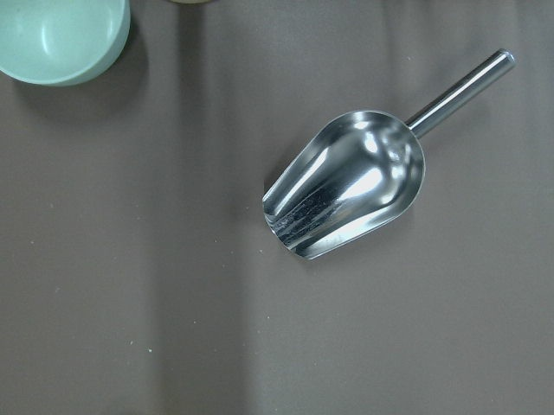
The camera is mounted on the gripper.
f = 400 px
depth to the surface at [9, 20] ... 36 cm
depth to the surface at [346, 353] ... 37 cm
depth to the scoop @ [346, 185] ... 35 cm
